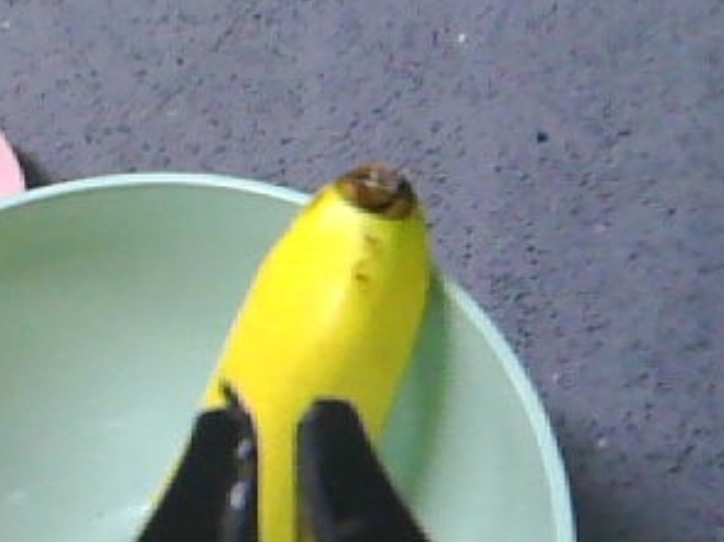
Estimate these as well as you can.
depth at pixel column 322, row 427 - 10.8 centimetres
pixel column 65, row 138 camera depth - 46.0 centimetres
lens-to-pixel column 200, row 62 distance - 48.4 centimetres
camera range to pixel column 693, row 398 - 37.0 centimetres
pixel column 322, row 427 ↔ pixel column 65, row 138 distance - 37.5 centimetres
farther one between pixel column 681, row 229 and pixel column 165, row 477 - pixel column 681, row 229
